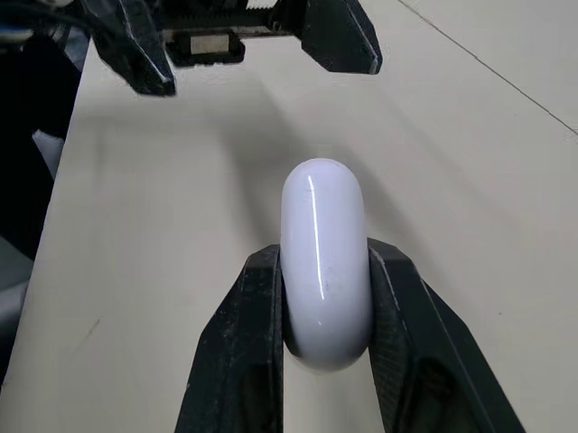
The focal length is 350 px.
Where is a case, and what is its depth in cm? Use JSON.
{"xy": [323, 253], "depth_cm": 7.6}
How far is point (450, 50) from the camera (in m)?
0.35
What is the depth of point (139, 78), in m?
0.12
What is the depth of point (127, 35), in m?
0.10
